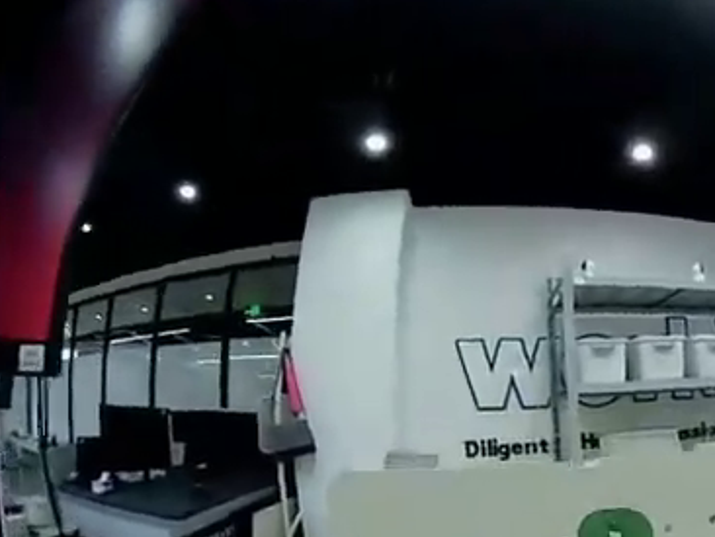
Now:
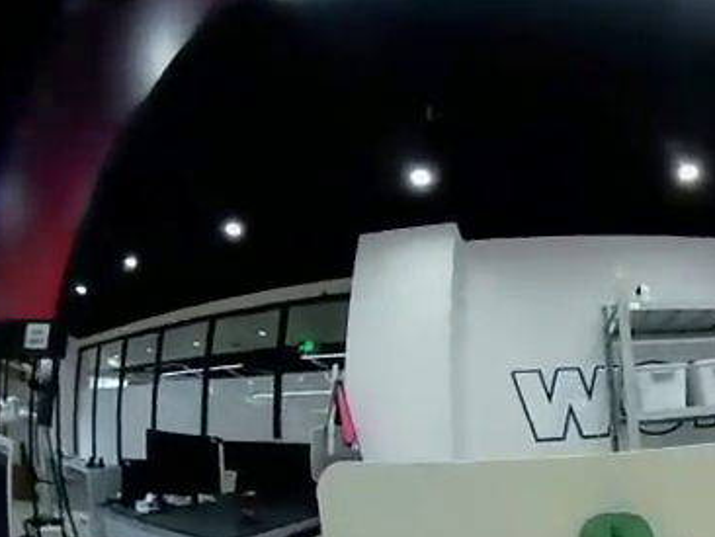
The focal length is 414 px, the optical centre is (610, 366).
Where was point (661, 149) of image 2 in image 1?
[620, 130]
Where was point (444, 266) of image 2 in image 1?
[393, 233]
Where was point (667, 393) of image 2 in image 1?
[607, 367]
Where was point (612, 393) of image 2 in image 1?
[553, 365]
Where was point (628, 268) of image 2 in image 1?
[574, 242]
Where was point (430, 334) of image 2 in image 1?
[377, 302]
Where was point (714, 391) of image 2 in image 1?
[653, 367]
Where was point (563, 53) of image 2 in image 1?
[530, 26]
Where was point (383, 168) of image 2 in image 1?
[340, 133]
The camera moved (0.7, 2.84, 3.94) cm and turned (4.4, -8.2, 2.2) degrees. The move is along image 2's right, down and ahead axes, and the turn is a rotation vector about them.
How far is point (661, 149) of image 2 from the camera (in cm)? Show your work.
Same point in image 1: (620, 130)
Lens distortion: too large to triangulate
Depth ≈ 244.0 cm
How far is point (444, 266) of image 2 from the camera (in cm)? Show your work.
Same point in image 1: (393, 233)
Lens distortion: too large to triangulate
Depth ≈ 238.9 cm
